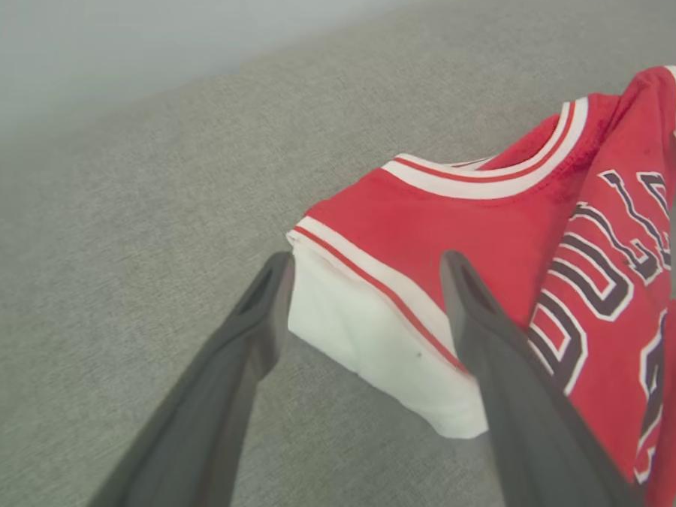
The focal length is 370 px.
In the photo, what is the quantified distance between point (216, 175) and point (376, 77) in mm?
153

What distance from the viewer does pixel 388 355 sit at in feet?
0.558

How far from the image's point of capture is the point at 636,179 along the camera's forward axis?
190 mm

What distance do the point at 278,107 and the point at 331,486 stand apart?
253 mm

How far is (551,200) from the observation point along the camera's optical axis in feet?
0.681

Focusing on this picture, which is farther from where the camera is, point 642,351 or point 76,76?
point 76,76

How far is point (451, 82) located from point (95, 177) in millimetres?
277

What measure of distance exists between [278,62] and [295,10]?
18.7 cm

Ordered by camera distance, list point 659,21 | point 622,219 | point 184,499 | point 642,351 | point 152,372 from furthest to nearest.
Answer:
point 659,21 → point 152,372 → point 622,219 → point 642,351 → point 184,499

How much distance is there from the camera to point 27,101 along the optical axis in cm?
38.4

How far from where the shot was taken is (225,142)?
272 mm

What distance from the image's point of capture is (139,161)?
27.0 cm

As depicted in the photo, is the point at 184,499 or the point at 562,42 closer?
the point at 184,499

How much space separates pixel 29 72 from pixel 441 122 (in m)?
0.394

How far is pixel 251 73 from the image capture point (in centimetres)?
31.0

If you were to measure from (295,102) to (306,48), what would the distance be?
0.243 ft

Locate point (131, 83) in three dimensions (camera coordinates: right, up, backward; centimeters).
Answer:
(-22.9, 19.0, -42.1)

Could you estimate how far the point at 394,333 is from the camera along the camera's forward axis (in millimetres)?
168

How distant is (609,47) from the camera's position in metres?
0.315

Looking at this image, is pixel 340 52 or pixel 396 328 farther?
pixel 340 52

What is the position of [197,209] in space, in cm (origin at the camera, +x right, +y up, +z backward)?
(-8.9, 2.9, -24.5)

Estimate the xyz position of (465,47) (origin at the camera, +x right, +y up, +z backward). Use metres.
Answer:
(0.115, 0.189, -0.315)

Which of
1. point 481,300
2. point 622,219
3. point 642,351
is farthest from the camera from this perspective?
point 622,219
